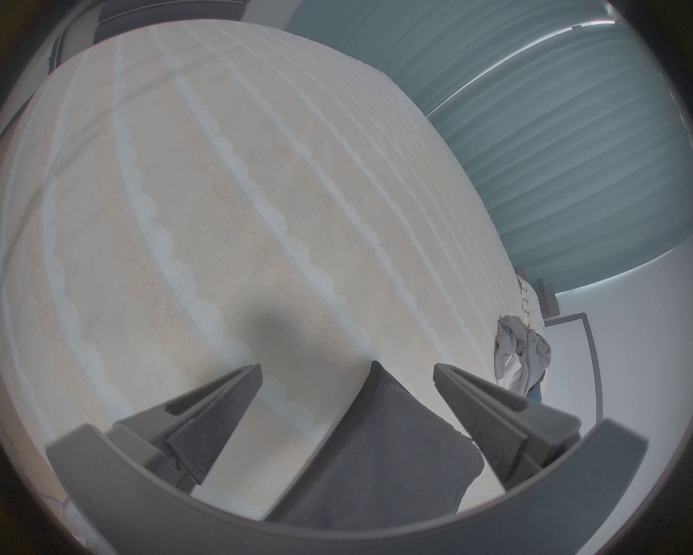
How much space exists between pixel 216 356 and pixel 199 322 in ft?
0.069

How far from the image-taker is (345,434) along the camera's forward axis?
114 millimetres

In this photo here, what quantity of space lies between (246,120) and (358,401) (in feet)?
0.908

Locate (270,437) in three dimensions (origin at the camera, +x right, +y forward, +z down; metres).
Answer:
(-0.046, 0.090, 0.099)

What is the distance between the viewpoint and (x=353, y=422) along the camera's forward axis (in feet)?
0.394

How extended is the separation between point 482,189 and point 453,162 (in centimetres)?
59.6

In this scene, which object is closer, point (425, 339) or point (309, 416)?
point (309, 416)

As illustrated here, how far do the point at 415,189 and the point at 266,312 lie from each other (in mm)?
304

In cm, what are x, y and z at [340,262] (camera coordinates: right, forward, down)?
(-0.3, 15.8, -1.3)

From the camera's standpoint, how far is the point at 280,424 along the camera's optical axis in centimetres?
9.6

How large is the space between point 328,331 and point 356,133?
0.283 meters

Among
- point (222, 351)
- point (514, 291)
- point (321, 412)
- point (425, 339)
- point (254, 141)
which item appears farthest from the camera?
point (514, 291)

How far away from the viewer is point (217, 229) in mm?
107

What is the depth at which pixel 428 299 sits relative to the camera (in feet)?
0.730

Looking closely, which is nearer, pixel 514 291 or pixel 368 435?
pixel 368 435

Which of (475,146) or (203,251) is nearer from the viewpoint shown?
(203,251)

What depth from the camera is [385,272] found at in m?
0.187

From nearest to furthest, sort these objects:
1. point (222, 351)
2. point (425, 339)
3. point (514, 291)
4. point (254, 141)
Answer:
point (222, 351) < point (254, 141) < point (425, 339) < point (514, 291)

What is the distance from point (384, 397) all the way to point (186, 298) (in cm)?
15.4

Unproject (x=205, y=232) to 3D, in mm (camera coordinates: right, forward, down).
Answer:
(-90, 102, -30)

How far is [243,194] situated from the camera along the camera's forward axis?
0.403 ft

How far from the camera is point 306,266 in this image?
0.139m

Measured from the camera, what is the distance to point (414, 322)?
0.636ft
